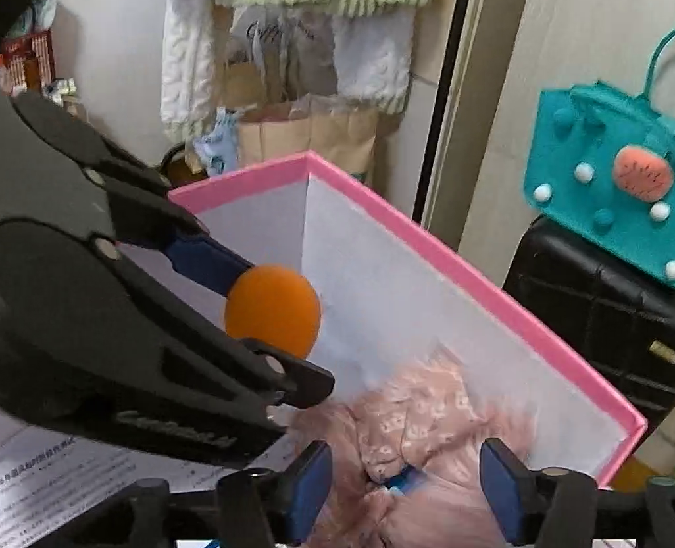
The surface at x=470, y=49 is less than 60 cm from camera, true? no
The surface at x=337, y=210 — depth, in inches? ~9.8 in
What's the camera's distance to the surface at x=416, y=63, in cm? ~112.0 cm
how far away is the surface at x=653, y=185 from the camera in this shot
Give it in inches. ~20.7 in
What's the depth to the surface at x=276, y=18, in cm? ~134.6 cm
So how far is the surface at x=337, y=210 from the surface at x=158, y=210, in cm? ~10.3 cm
